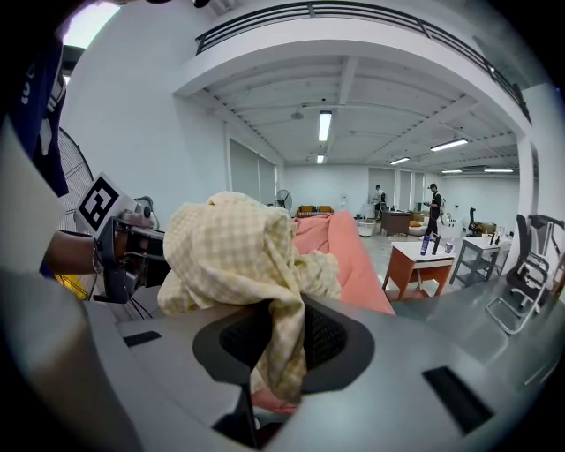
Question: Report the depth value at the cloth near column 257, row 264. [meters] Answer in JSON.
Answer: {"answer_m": 0.088}

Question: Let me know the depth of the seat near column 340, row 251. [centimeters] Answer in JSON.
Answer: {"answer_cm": 63.5}

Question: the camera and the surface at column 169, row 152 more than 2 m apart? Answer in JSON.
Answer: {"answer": false}

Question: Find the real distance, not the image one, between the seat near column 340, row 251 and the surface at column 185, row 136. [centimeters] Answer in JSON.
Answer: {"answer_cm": 213.2}

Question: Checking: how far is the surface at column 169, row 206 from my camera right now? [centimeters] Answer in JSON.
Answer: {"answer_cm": 123.3}

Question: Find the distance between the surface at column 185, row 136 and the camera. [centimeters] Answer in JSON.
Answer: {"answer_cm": 130.0}

